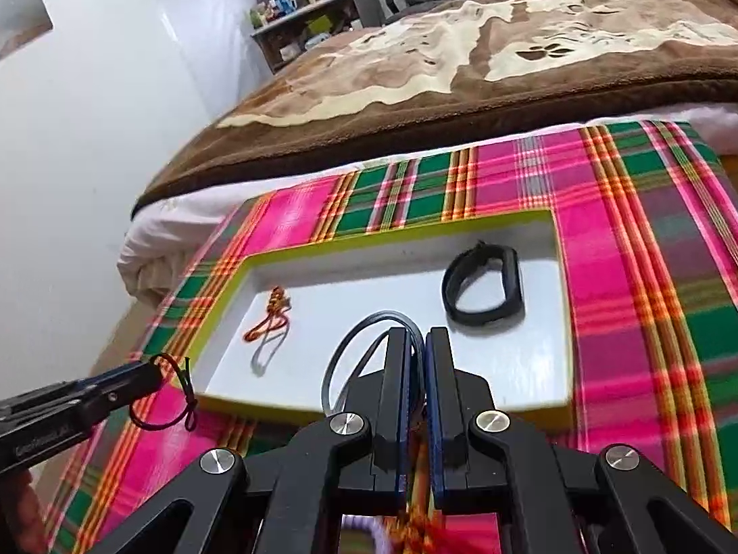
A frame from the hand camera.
Input: In the picture, is moving to the black wristband from the centre a move away from or towards the right edge?
Output: towards
Input: Which side of the image centre has room free of the black wristband, right or left?
Output: left
